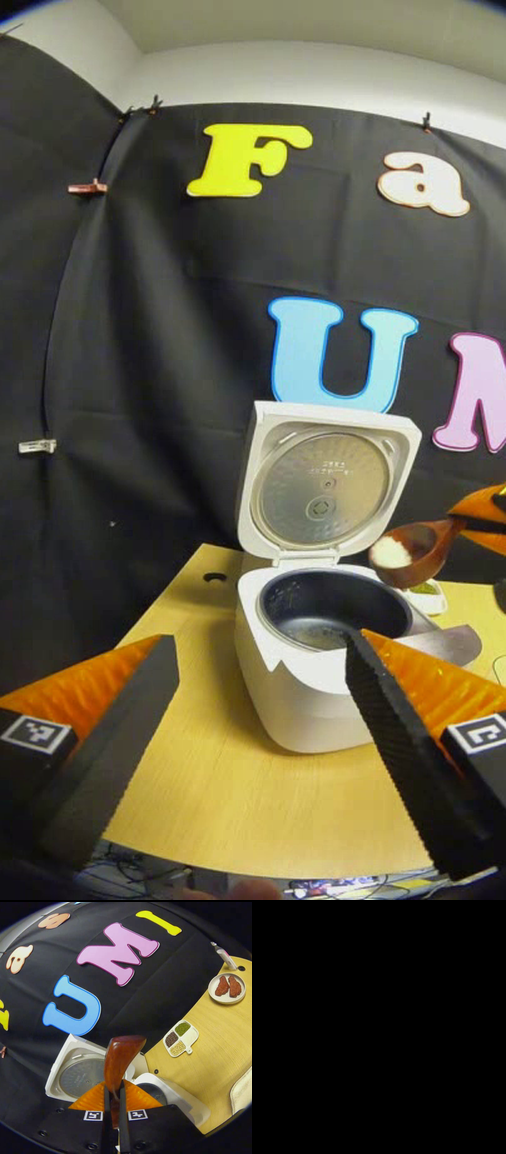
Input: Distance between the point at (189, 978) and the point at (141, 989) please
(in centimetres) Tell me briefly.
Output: It comes to 29.6 centimetres.
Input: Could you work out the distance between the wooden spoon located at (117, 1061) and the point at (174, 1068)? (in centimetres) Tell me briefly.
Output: Approximately 40.5 centimetres.
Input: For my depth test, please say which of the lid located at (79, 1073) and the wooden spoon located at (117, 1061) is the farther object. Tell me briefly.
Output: The lid is more distant.
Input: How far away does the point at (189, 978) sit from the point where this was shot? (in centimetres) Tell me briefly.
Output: About 49.9 centimetres from the camera.
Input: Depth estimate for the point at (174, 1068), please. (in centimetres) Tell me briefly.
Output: The camera is 40.0 centimetres from the point at (174, 1068).
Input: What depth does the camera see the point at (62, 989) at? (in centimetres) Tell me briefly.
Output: Roughly 48.3 centimetres from the viewpoint.
